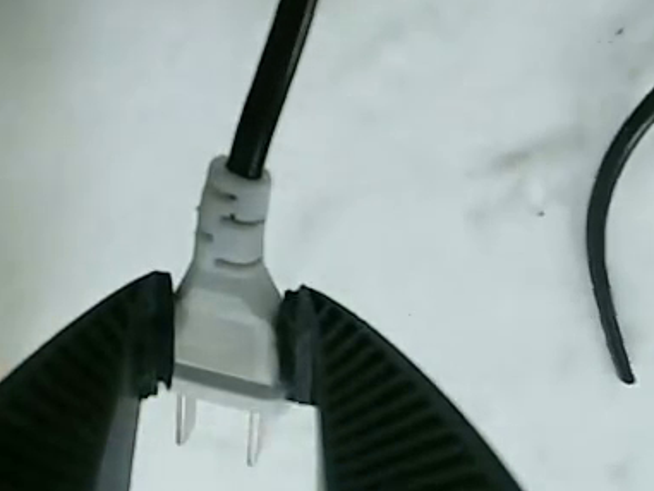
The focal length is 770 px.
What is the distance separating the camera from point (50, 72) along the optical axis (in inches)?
6.79

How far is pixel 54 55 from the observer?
170 mm

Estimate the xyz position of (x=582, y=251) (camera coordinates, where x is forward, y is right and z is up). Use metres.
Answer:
(0.205, 0.065, -0.001)

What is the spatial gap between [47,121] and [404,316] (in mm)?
105

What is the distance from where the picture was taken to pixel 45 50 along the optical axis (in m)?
0.170

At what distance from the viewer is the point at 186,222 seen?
193mm

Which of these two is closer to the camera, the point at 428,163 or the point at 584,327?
the point at 428,163

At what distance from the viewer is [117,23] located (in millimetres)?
168

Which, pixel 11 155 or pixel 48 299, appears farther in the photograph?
pixel 48 299

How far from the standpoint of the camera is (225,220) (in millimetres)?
120

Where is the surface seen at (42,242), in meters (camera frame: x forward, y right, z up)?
(0.193, -0.073, 0.001)

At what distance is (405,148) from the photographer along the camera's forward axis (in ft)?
0.616

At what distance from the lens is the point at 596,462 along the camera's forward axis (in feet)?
0.791

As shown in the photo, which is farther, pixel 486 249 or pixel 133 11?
pixel 486 249

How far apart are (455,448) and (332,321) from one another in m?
0.034

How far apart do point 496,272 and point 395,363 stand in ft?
0.333

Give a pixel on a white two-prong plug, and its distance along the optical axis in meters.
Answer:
[229, 311], 0.125 meters

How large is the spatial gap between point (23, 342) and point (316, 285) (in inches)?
3.22
